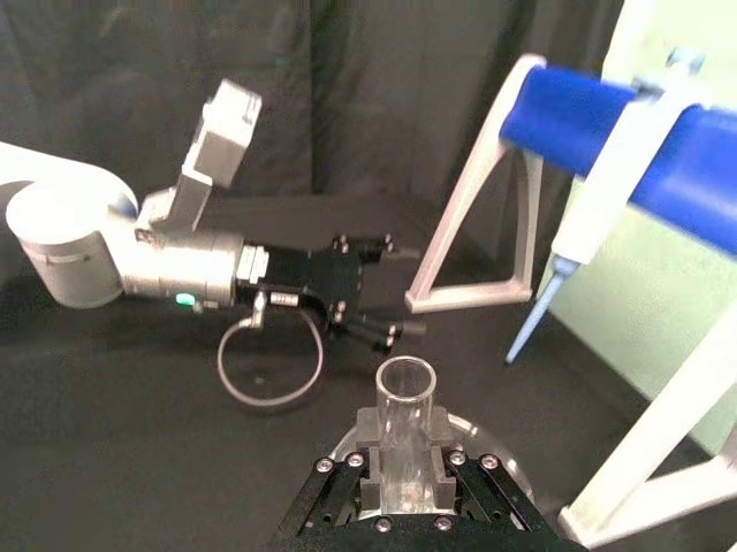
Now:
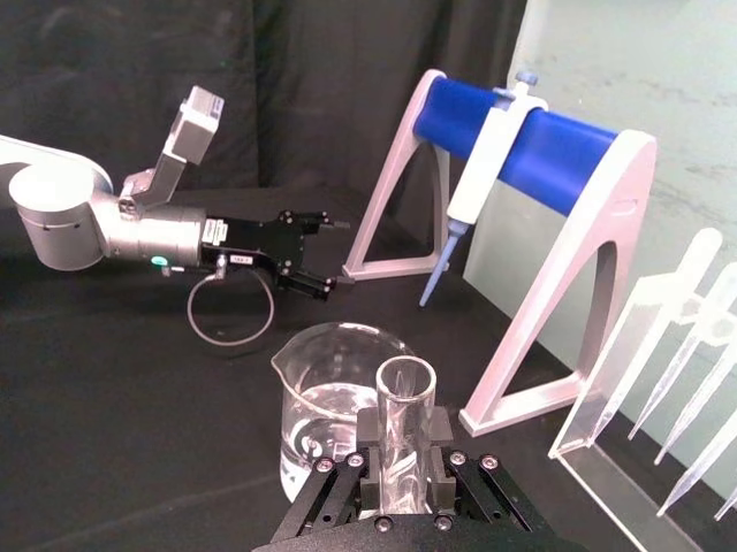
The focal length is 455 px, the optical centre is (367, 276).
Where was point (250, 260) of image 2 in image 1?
[295, 299]
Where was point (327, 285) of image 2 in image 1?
[390, 336]
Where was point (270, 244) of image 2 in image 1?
[319, 280]
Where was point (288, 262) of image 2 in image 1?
[341, 305]
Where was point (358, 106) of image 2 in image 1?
[425, 103]
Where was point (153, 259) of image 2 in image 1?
[178, 297]
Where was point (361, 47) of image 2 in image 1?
[430, 35]
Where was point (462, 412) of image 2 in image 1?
[565, 512]
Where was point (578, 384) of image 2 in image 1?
[725, 476]
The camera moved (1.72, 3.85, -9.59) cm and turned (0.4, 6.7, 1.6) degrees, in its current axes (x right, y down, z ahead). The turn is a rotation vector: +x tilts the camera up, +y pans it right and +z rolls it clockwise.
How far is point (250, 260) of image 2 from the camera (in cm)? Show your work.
Match in image 1: (295, 299)
Lens distortion: small
With the camera's turn undone = (295, 299) rotated by (-0.4, -6.7, -1.6) degrees = (240, 306)
Disparity in y = 306 − 260 = 46 px
Pixels from centre = 306 − 276 = 30 px
Depth = (focal length × move down − pixels from centre × move ahead) ÷ disparity = (455 × 3.85 − 30 × (-9.59)) ÷ 46 = (1751.75 − (-287.7)) ÷ 46 = 2039.45 ÷ 46 = 44.3 cm
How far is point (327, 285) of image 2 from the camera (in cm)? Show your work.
Match in image 1: (390, 336)
Lens distortion: small
With the camera's turn undone = (390, 336) rotated by (-0.4, -6.7, -1.6) degrees = (338, 339)
Disparity in y = 339 − 285 = 54 px
Pixels from centre = 339 − 276 = 63 px
Depth = (focal length × move down − pixels from centre × move ahead) ÷ disparity = (455 × 3.85 − 63 × (-9.59)) ÷ 54 = (1751.75 − (-604.17)) ÷ 54 = 2355.92 ÷ 54 = 43.6 cm
